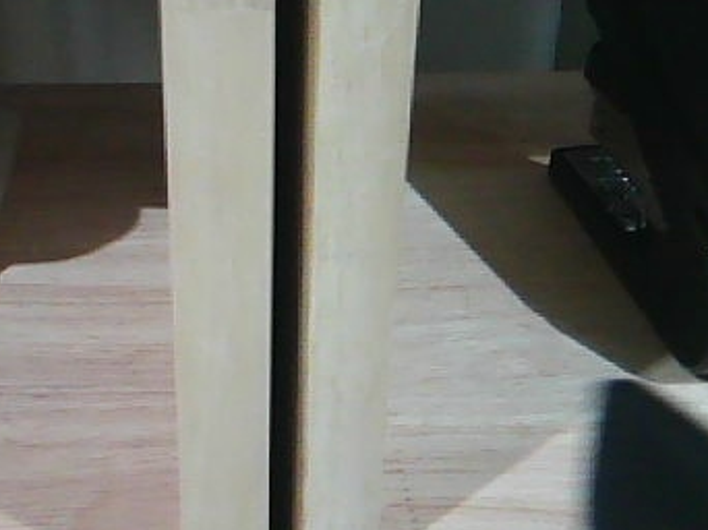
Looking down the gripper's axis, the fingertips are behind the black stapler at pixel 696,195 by 0.16 meters.
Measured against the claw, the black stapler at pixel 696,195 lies right.
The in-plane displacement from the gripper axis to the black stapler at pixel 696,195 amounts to 0.12 meters right and 0.03 meters down.
